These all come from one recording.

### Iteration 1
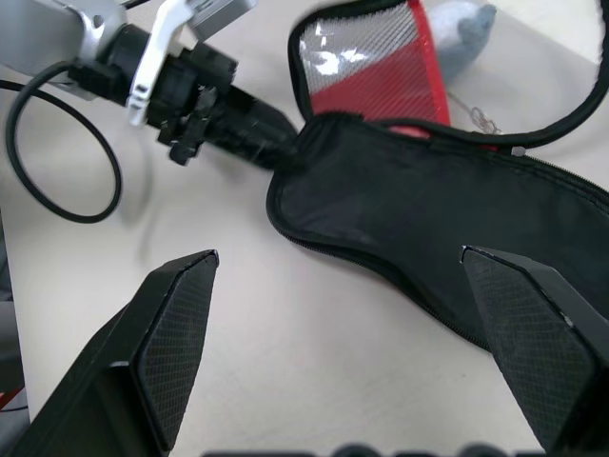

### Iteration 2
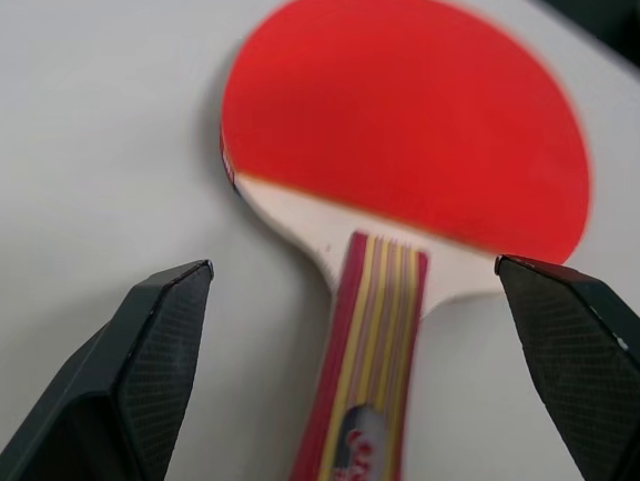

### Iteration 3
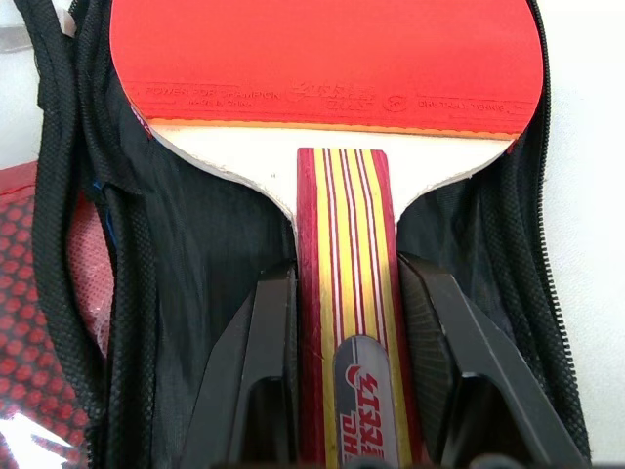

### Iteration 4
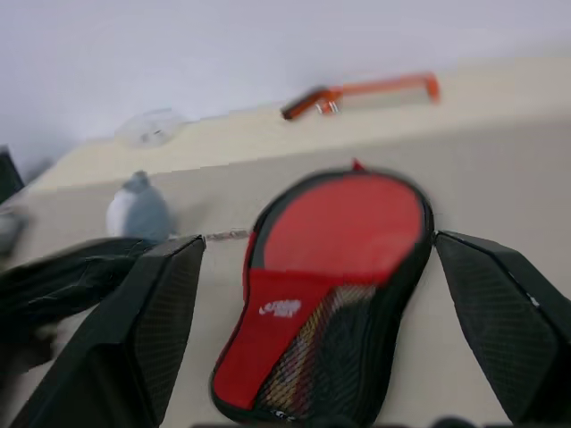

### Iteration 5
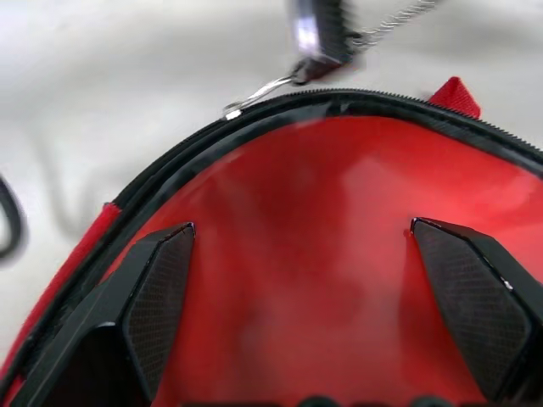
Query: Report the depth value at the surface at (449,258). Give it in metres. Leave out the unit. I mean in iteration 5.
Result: 0.081
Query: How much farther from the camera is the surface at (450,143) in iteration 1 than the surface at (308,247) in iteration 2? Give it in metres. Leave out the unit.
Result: 0.144
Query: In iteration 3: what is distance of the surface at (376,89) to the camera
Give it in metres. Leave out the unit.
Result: 0.117
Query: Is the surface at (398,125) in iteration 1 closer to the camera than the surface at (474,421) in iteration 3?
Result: no
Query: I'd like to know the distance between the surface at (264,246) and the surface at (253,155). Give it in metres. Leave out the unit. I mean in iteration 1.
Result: 0.063
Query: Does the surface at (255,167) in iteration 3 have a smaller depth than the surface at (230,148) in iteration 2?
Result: yes
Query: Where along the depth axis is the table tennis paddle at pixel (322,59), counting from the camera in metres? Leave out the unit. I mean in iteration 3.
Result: 0.116
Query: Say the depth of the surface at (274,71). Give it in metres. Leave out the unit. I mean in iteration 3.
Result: 0.113
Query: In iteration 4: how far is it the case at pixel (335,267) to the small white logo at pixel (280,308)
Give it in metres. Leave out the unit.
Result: 0.057
